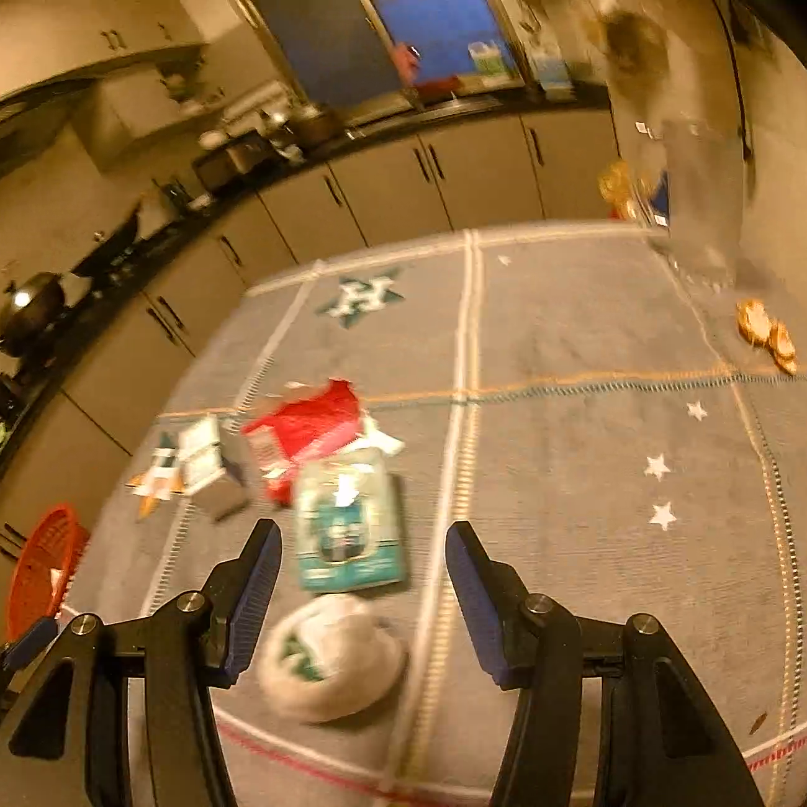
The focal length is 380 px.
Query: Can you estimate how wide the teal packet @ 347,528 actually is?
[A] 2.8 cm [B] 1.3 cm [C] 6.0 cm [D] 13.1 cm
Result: [C] 6.0 cm
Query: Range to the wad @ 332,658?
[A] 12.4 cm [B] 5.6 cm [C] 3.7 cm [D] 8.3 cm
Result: [A] 12.4 cm
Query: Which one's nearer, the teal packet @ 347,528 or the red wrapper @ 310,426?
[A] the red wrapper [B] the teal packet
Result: [B] the teal packet
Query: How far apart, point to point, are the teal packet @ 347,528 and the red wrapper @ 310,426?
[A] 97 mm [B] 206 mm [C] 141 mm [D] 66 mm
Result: [A] 97 mm
